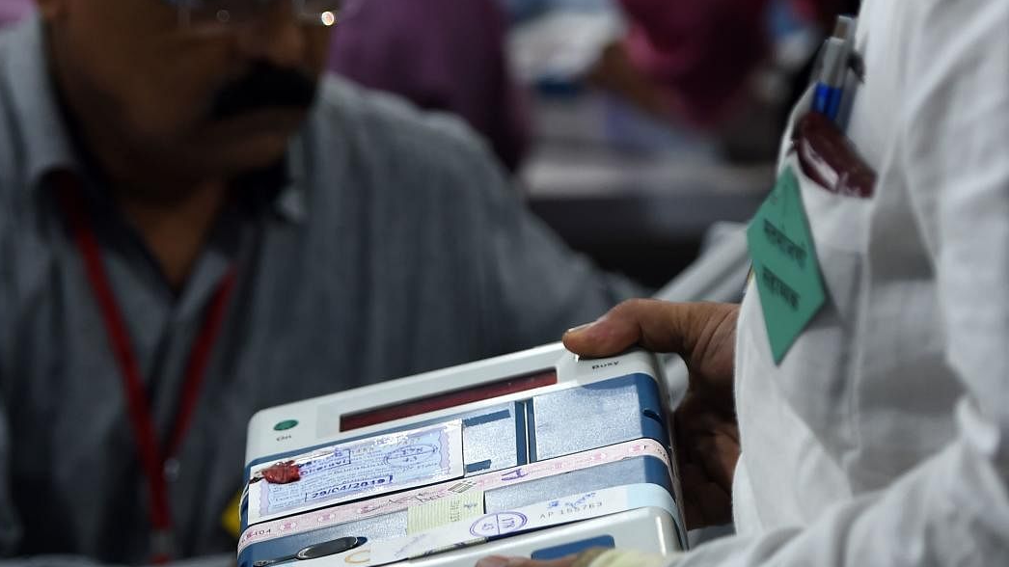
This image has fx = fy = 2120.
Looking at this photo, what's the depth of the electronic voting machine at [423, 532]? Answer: The depth is 107.2cm.
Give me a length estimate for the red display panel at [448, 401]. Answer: Around 12.4cm, longest side.
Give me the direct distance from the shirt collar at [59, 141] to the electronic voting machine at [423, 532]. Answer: They're about 64.3cm apart.
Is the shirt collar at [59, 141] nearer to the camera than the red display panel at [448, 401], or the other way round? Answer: That would be the red display panel.
